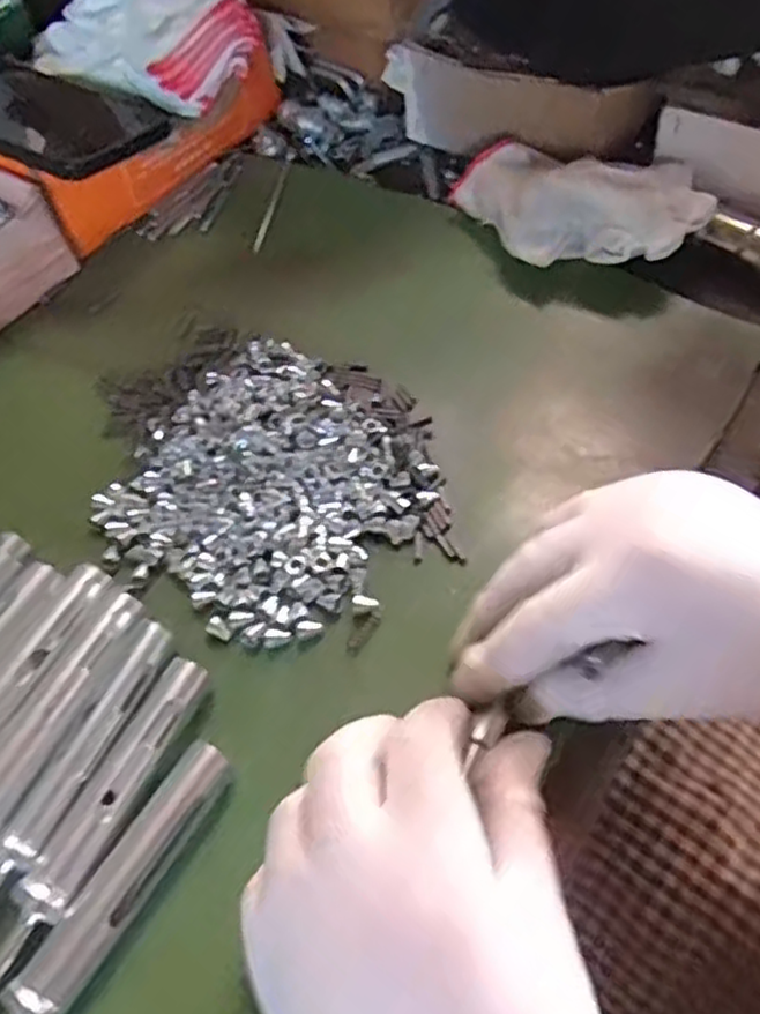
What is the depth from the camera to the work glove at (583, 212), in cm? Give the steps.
Opposite edges: (450, 194), (703, 227)
Real span parallel to the image plane ≈ 13.6 cm
Span in the image = √((703 − 450)² + (227 − 194)²) = 255 px
Focal length ≈ 810 px
Distance = focal length × real span / span in the image = 810 × 13.6 / 255 = 43.2 cm
